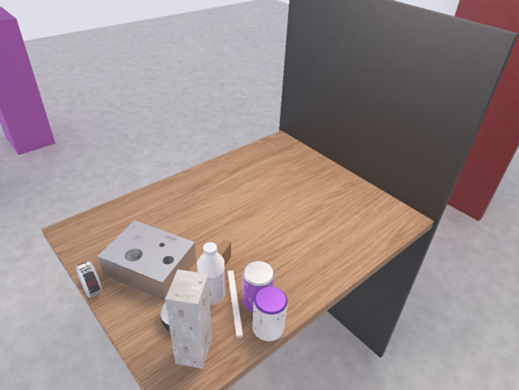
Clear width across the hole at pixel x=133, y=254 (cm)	4.4
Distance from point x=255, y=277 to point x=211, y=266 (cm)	10.5
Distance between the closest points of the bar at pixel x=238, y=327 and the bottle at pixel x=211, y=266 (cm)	1.4
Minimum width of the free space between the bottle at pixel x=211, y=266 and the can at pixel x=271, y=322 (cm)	9.9
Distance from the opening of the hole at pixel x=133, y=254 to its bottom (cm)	2.8
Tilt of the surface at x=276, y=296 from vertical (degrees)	90
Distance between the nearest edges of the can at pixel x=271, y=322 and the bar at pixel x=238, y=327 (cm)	2.6
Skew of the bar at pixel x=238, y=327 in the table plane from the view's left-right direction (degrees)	81
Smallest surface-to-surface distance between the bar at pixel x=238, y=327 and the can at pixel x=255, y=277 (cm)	1.2
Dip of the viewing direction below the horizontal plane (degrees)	39
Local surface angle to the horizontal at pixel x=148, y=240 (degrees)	0
